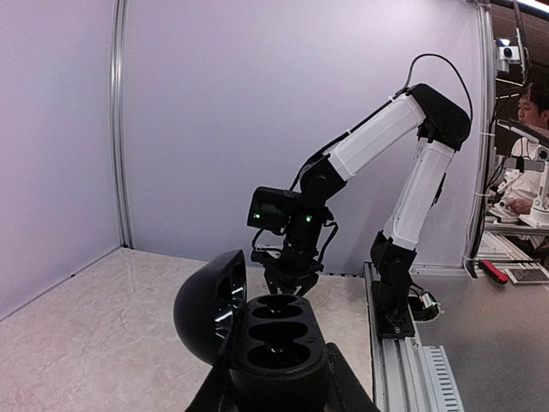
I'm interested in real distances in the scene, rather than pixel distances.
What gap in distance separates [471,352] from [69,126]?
101.4 cm

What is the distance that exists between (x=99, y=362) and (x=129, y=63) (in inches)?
31.43

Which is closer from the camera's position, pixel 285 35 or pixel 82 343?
pixel 82 343

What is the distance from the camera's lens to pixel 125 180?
0.869 m

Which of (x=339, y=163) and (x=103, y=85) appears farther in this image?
(x=103, y=85)

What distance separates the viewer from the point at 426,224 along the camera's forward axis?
0.710m

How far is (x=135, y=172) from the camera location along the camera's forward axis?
33.64 inches

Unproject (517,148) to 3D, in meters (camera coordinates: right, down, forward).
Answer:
(0.623, -0.150, 0.595)

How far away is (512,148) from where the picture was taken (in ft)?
1.954

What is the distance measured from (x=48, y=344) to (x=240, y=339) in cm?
54.9

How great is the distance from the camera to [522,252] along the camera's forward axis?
771 millimetres

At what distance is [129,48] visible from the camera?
29.90 inches

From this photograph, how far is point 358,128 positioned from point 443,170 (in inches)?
6.40

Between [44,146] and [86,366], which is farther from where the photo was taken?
[44,146]

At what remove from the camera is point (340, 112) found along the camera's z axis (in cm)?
69.3

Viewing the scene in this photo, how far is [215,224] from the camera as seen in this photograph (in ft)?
2.738

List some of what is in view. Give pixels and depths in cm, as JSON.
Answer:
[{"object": "wells", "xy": [276, 331], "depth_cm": 8.7}]

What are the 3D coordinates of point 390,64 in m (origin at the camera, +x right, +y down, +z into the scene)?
(0.276, -0.339, 0.636)
